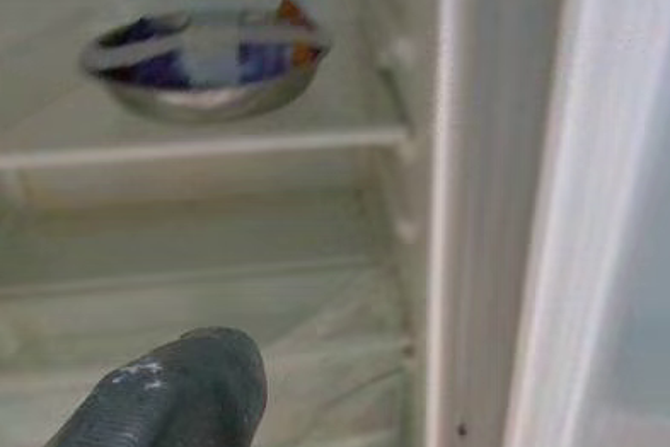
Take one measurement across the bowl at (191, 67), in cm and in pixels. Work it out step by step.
Real span: about 15.0 cm
Opposite edges: (98, 80), (328, 49)
Span in pixels = sqrt((328 - 98)^2 + (80 - 49)^2) = 232 px
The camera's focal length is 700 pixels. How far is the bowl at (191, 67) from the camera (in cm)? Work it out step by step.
Distance = focal length * real span / span in pixels = 700 * 15.0 / 232 = 45.3 cm
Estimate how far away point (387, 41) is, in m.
0.47
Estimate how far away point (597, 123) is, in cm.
23.4
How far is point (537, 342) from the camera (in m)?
0.32
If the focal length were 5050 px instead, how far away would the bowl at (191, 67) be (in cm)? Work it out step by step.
Distance = focal length * real span / span in pixels = 5050 * 15.0 / 232 = 326.5 cm
